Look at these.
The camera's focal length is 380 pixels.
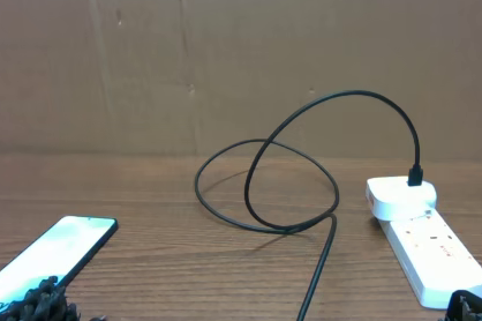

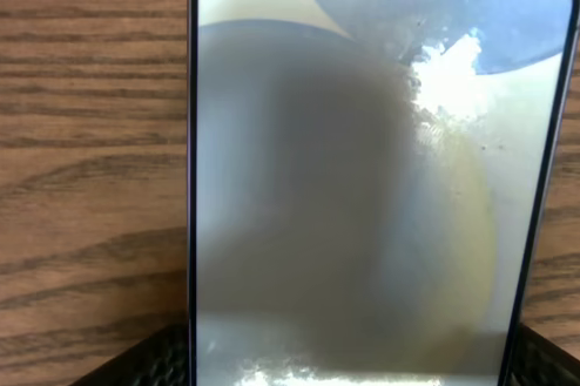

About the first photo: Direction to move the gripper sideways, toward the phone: left.
